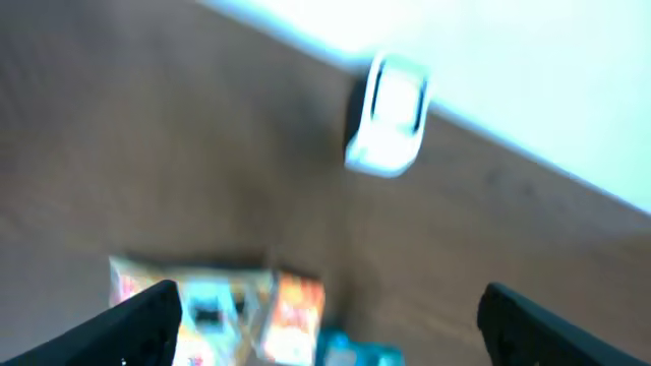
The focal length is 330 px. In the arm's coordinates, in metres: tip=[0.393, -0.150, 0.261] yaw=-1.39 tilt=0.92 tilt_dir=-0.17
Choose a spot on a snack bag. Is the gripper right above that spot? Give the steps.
Snack bag: at (193, 304)
Going straight down, the gripper lands at: (219, 311)
Offset right in the picture: about -0.021 m
Offset up in the picture: about 0.005 m
Picture right, in the arm's axes = (cos(yaw), sin(yaw)) = (cos(-1.39), sin(-1.39)) = (0.180, -0.984)
Picture up, in the arm's axes = (-sin(yaw), cos(yaw)) = (0.984, 0.180)
Move = offset right * picture right + offset up * picture up = -0.021 * (0.180, -0.984) + 0.005 * (0.984, 0.180) = (0.001, 0.022) m
Target = tip + move = (0.393, -0.150) + (0.001, 0.022) = (0.394, -0.128) m
Distance to move = sqrt(0.001^2 + 0.022^2) = 0.022 m
Lined up (within 0.02 m)? 0.022 >= 0.02, so no
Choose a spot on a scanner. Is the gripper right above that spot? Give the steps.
Scanner: at (390, 115)
Going straight down, the gripper lands at: (219, 311)
Offset right in the picture: about 0.172 m
Offset up in the picture: about 0.230 m
Picture right, in the arm's axes = (cos(yaw), sin(yaw)) = (cos(-1.39), sin(-1.39)) = (0.180, -0.984)
Picture up, in the arm's axes = (-sin(yaw), cos(yaw)) = (0.984, 0.180)
Move = offset right * picture right + offset up * picture up = 0.172 * (0.180, -0.984) + 0.230 * (0.984, 0.180) = (0.257, -0.128) m
Target = tip + move = (0.393, -0.150) + (0.257, -0.128) = (0.650, -0.278) m
Distance to move = sqrt(0.257^2 + (-0.128)^2) = 0.287 m
Lined up (within 0.02 m)? 0.287 >= 0.02, so no
